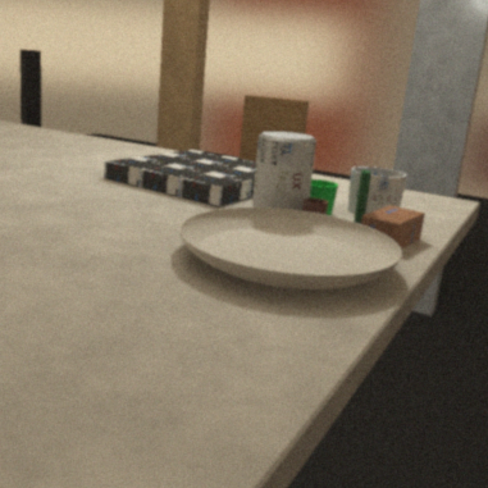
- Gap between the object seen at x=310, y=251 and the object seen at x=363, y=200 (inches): 1.2 inches
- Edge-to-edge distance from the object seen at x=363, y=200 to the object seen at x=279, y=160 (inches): 2.5 inches
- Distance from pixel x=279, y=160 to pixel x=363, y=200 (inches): 4.4 inches
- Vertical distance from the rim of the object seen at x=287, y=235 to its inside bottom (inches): 0.8 inches
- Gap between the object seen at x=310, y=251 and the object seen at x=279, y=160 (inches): 1.0 inches
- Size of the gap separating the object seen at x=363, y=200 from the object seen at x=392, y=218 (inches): 0.3 inches
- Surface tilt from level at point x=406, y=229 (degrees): 89 deg
